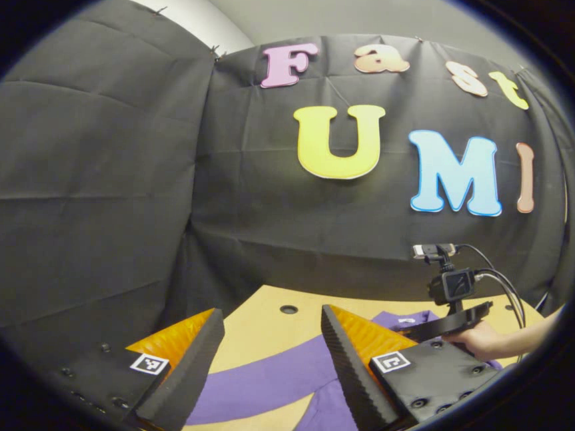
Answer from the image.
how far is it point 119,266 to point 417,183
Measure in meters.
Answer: Straight line: 1.13 m.
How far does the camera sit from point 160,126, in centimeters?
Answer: That's 75 cm.
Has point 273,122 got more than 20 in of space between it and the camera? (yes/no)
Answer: Yes
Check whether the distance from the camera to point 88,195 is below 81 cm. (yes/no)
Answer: Yes
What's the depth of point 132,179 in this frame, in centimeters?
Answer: Depth: 64 cm.
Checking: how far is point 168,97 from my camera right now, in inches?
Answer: Close to 30 in.
